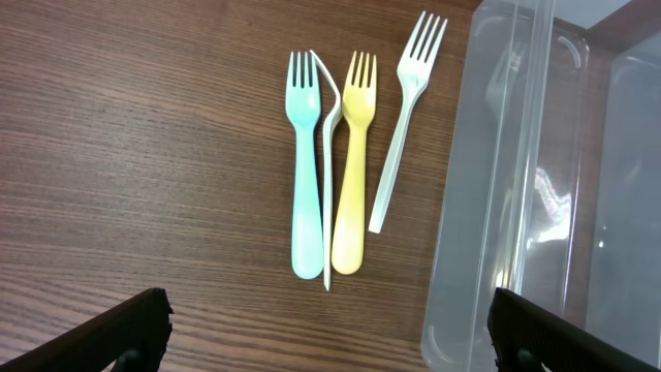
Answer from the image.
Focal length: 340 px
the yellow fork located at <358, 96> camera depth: 24.9 centimeters
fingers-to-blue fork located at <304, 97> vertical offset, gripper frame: up: 2.4 centimeters
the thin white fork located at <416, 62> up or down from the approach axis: up
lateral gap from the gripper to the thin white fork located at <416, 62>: right: 6.7 centimeters
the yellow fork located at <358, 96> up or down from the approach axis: up
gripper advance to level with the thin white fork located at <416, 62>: 20.7 centimeters
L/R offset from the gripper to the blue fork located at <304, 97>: left: 1.9 centimeters
